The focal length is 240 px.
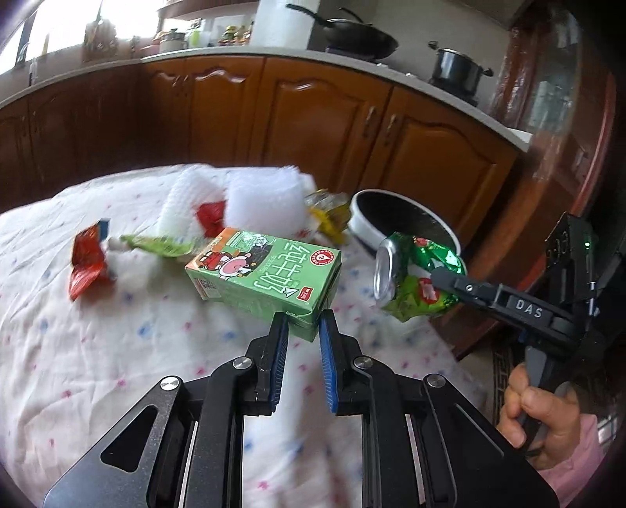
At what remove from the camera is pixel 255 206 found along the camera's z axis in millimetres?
192

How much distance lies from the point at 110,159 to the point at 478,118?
1687 mm

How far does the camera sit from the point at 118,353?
0.141 m

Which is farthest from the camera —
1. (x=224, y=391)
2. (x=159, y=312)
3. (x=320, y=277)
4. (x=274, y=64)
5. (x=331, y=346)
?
(x=274, y=64)

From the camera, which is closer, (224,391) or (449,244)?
(224,391)

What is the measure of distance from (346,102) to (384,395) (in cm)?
77.4

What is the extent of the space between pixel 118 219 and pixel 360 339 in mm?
324

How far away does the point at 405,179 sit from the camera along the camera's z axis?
2.260ft

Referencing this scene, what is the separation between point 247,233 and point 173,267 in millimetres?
118

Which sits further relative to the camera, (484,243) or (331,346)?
(484,243)

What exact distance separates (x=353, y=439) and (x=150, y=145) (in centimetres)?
152.0

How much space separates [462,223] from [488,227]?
0.135 meters

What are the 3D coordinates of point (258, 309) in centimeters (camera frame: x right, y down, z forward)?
(-2.4, 2.9, 13.0)

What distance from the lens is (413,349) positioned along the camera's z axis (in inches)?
8.10

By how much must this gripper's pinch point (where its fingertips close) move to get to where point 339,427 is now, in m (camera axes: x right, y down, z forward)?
(0.029, 0.091, 0.014)

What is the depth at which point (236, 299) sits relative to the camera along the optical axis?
0.133 metres

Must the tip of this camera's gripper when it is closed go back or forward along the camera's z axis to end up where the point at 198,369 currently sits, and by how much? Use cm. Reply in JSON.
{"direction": "forward", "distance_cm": 2.5}

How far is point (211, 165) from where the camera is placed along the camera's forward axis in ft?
3.242

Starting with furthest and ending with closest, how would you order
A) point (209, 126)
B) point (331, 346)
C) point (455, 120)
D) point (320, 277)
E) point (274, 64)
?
1. point (209, 126)
2. point (274, 64)
3. point (455, 120)
4. point (320, 277)
5. point (331, 346)

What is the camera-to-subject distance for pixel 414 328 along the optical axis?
0.735 feet

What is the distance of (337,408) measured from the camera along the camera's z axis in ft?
0.213

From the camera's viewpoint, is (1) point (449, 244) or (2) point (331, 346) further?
(1) point (449, 244)

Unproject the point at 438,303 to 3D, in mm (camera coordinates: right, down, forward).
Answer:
(115, 38, 176)

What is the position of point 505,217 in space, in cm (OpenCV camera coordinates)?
(67.1, -13.0, 57.3)

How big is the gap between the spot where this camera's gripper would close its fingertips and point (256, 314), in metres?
0.026

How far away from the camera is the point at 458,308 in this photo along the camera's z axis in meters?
0.716

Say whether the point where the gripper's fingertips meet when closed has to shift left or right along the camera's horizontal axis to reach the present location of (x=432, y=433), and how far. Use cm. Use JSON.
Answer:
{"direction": "right", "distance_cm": 3.8}
